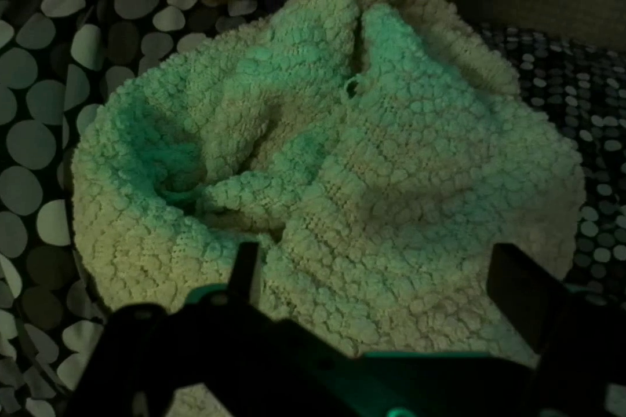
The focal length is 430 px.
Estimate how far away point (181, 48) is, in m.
0.411
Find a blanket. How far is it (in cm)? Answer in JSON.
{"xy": [382, 174], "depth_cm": 24.8}
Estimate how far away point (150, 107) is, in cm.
33.8
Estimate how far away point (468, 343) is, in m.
0.216
